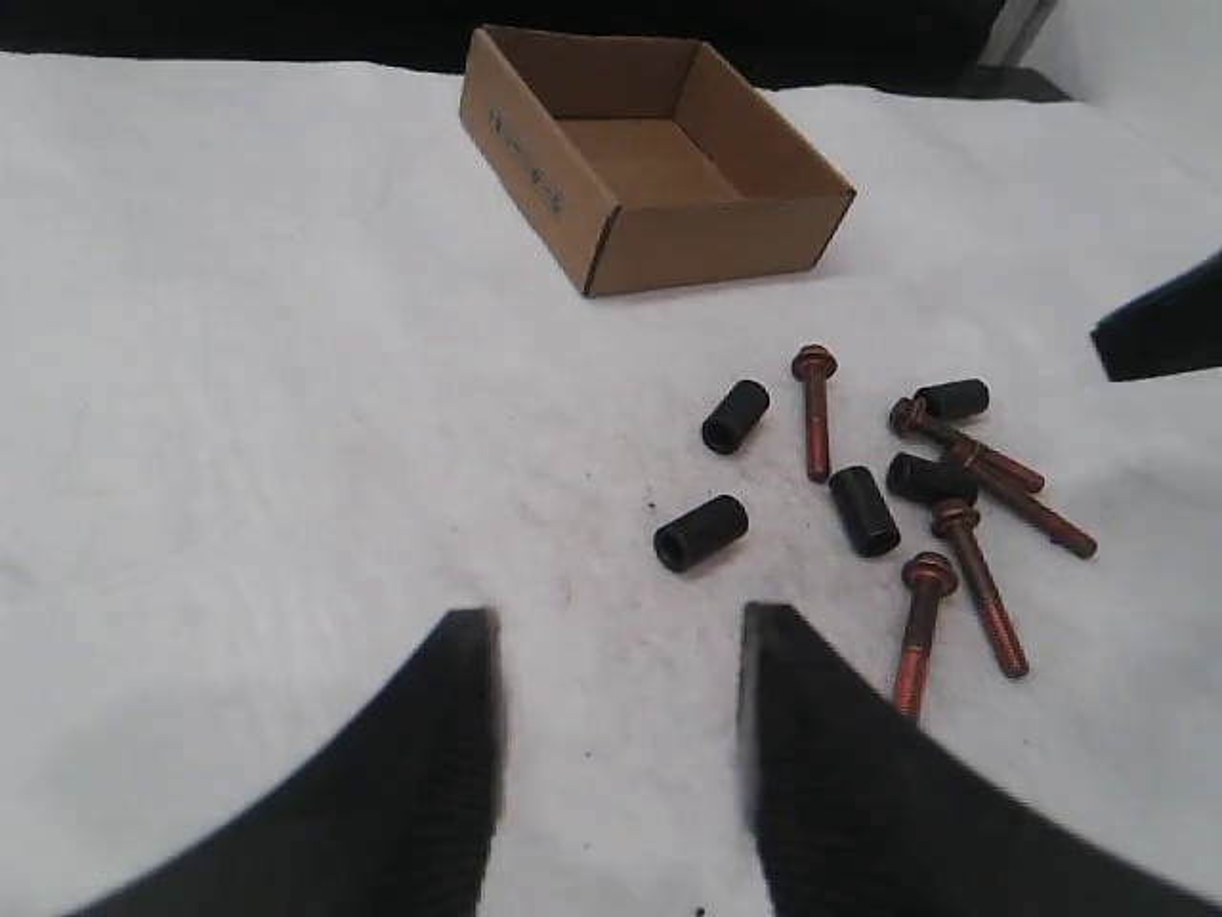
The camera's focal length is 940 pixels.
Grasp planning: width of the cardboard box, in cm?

18.3 centimeters

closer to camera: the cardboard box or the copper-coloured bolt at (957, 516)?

the copper-coloured bolt

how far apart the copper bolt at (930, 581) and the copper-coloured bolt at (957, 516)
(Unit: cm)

3.8 centimeters

